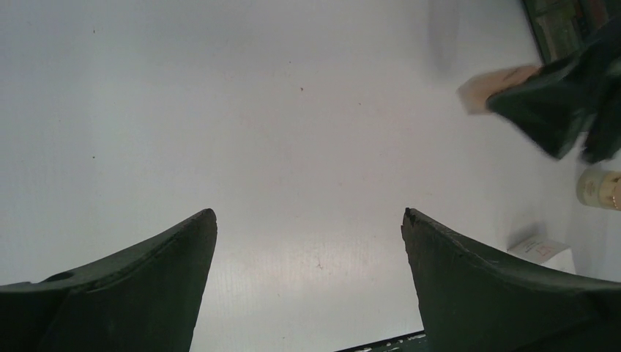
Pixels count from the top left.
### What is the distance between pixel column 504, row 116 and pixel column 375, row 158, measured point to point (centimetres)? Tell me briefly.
Around 13.1 cm.

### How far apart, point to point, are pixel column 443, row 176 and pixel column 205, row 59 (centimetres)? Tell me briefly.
Looks like 30.0 cm.

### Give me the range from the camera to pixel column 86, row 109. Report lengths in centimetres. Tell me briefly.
Depth: 26.5 cm.

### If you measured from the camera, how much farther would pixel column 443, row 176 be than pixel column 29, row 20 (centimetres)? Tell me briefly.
By about 14.2 cm.

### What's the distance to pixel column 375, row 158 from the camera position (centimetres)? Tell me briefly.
Approximately 35.6 cm.

